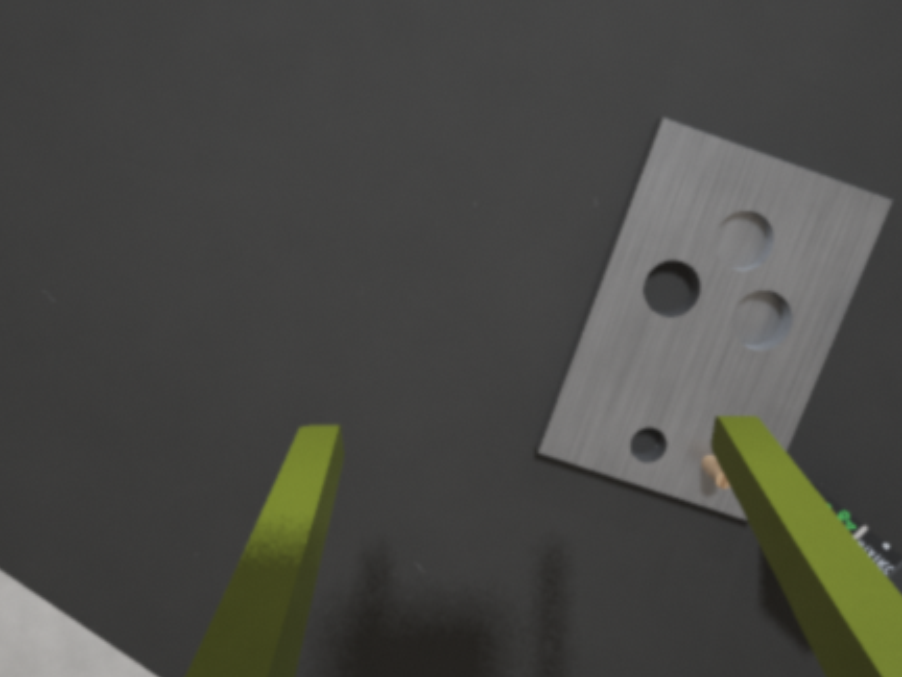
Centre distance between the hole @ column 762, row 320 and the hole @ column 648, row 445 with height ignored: 7.0 cm
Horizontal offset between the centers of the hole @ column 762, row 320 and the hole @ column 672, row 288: 4.0 cm
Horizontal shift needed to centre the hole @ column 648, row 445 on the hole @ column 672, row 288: 6.7 cm
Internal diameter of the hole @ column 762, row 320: 2.5 cm
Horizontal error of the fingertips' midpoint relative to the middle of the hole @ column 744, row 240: 10.7 cm
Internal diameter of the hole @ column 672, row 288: 2.4 cm
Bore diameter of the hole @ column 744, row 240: 2.4 cm
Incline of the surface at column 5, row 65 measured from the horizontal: 0 degrees
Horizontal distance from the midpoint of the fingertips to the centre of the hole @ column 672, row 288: 7.6 cm
